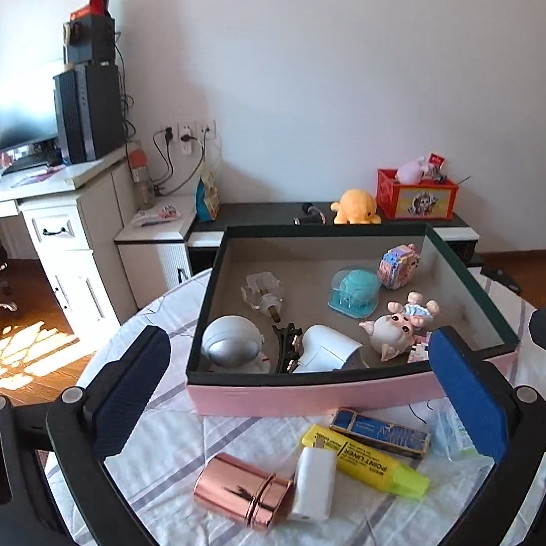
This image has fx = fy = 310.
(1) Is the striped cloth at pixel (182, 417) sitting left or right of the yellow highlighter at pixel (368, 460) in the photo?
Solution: left
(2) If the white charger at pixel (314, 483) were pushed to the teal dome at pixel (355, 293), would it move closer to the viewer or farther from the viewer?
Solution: farther
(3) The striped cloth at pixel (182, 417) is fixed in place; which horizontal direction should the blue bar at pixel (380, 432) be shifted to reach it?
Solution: left
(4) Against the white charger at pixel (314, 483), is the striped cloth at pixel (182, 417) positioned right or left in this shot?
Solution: left
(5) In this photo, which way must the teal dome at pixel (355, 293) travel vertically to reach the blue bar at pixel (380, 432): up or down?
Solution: down
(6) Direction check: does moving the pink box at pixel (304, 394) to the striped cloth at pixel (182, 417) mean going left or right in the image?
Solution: left
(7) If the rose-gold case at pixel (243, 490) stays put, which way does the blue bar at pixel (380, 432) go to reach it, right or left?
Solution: left
